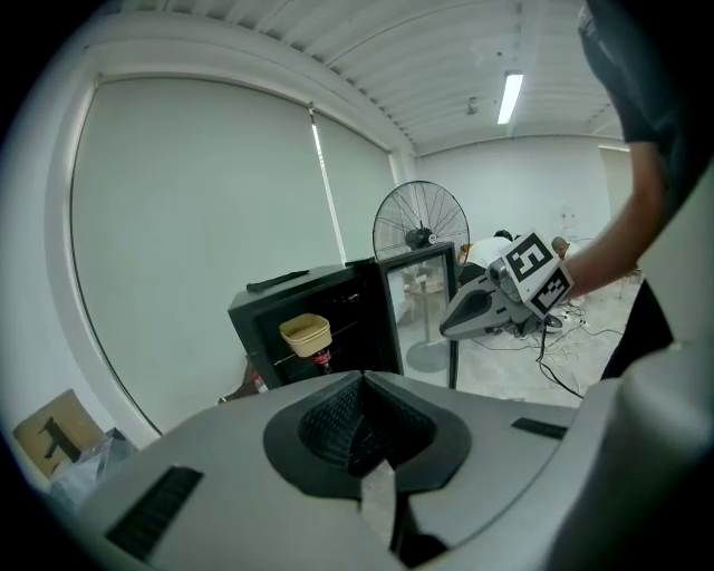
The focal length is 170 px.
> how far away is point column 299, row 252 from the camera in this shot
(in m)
1.22
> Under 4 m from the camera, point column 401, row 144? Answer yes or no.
Yes.
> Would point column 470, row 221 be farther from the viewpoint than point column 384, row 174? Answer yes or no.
Yes.
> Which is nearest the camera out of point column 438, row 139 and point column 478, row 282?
point column 478, row 282
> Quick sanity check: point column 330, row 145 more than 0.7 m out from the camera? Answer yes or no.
Yes.
